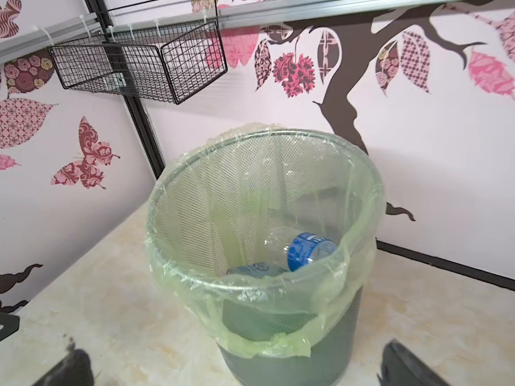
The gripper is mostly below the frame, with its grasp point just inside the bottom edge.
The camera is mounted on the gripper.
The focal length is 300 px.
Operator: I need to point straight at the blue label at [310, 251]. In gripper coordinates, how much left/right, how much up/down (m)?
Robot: It's 0.106 m to the right and 0.164 m down in the gripper's frame.
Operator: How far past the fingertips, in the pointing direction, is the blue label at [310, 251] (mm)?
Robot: 264 mm in the pointing direction.
